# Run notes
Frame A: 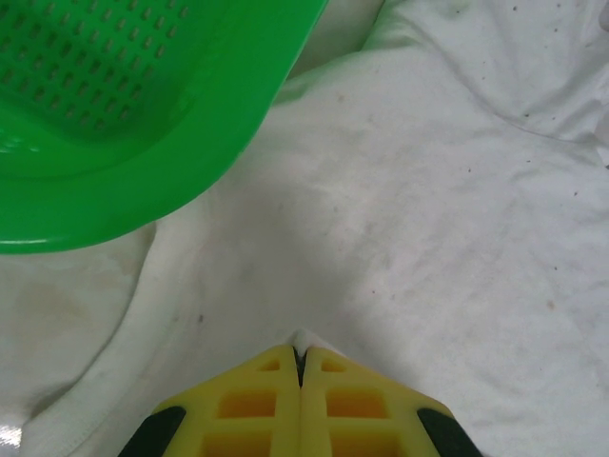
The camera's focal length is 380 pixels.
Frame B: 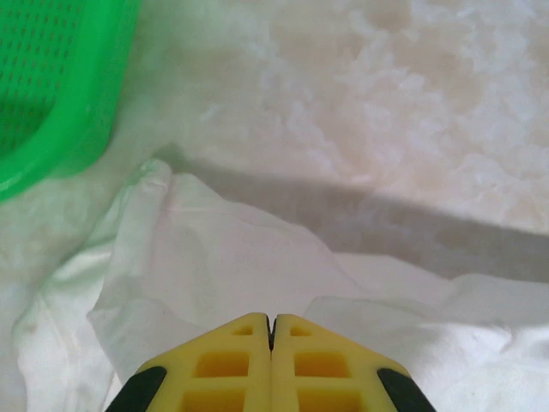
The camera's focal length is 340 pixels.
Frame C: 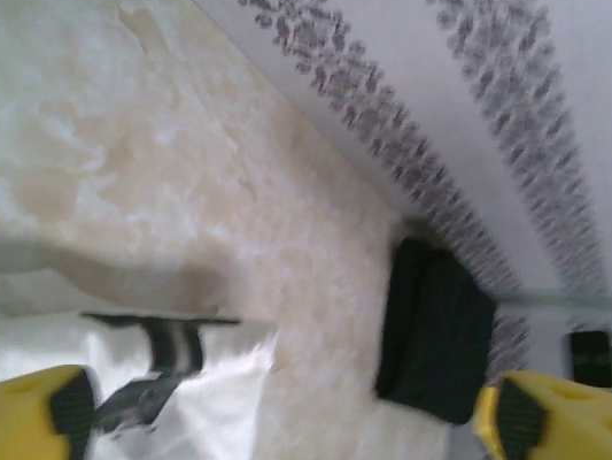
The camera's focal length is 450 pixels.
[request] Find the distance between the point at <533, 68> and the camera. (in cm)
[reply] 36.6 cm
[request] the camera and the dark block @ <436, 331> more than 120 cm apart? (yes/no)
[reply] No
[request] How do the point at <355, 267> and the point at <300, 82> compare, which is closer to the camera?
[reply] The point at <300, 82>
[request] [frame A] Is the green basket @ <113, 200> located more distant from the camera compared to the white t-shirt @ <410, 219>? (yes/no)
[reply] No
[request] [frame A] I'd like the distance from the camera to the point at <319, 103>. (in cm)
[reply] 21.2 cm
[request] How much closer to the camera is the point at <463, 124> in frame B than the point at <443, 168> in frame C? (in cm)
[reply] 27.9 cm
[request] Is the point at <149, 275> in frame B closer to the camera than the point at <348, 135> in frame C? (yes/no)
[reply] Yes
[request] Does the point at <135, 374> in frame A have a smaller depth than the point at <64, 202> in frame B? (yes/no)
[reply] Yes
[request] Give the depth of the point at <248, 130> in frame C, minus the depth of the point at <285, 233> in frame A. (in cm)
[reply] 20.4 cm
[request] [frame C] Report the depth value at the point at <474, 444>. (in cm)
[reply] 81.4 cm
